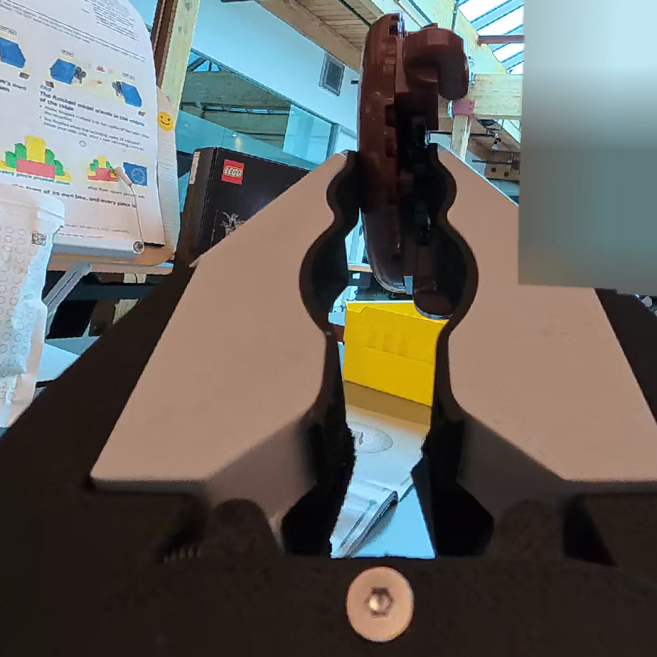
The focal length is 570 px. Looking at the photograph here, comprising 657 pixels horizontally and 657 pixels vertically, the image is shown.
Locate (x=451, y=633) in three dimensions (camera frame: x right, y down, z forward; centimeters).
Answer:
(1.1, 2.5, 5.4)

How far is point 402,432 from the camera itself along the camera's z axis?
0.605m

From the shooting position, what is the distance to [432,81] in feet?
0.384

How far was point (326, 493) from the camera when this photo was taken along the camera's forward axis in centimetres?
41.5

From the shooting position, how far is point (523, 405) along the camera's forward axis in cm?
7.3

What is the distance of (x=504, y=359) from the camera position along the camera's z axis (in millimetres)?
78

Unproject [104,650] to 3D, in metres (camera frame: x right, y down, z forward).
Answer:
(-0.018, 0.025, 0.057)

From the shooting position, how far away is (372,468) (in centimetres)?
50.1

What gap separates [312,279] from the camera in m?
0.097

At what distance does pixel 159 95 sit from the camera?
693 millimetres

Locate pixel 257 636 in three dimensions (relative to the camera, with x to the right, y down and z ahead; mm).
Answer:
(-5, 25, 56)

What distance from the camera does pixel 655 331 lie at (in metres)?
0.079
